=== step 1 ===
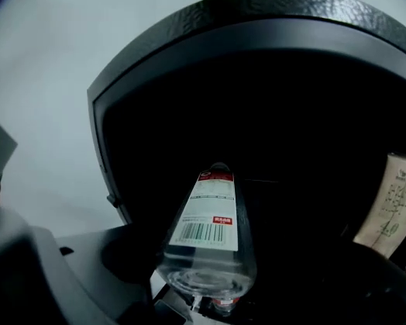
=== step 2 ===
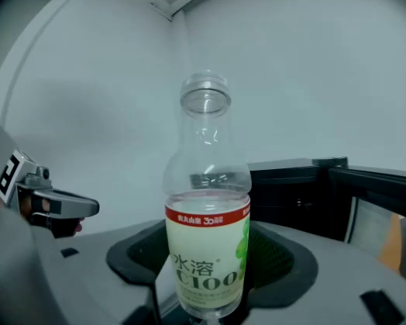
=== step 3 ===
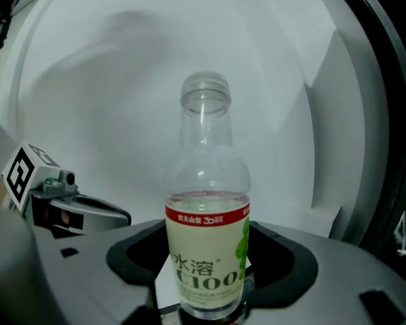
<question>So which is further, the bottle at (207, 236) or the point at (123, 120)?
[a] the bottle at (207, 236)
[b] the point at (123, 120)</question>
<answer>[b]</answer>
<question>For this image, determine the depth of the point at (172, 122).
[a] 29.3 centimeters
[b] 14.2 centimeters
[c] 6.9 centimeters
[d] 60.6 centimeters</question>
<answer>[a]</answer>
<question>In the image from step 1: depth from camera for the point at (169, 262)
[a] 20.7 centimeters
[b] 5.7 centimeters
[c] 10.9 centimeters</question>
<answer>[b]</answer>
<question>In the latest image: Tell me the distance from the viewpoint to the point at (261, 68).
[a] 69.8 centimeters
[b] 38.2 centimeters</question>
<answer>[b]</answer>
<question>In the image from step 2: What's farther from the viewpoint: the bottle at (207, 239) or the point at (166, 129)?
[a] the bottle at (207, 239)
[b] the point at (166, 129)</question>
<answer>[b]</answer>
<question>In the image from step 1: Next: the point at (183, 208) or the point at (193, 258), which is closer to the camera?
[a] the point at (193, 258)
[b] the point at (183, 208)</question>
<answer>[a]</answer>
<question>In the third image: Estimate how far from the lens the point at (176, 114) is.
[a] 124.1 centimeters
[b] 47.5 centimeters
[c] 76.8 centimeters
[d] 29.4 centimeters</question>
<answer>[d]</answer>
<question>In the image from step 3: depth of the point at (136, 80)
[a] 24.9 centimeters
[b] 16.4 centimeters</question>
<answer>[a]</answer>
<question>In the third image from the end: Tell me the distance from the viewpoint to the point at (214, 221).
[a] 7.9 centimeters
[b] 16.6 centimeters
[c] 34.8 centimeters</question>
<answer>[a]</answer>
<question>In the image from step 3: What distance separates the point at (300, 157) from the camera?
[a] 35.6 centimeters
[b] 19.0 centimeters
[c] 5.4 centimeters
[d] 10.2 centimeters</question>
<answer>[a]</answer>
